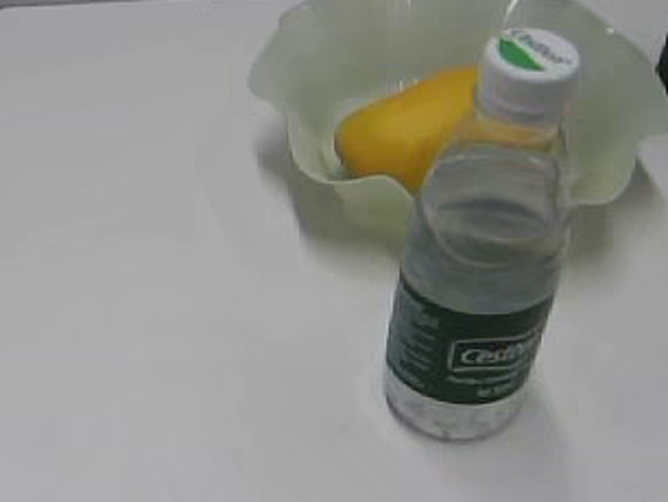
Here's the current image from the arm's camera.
The width across the bottle works out to 2.2 inches.
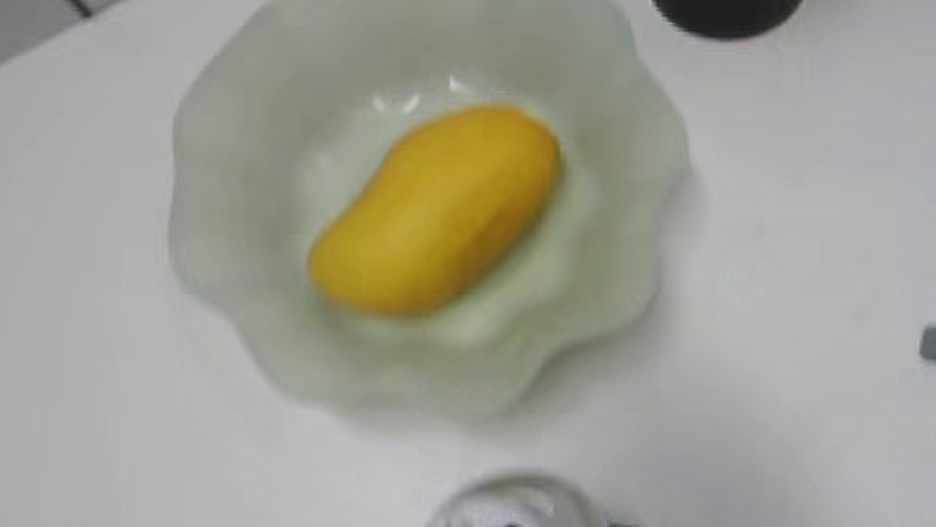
The width across the mango works out to 2.5 inches.
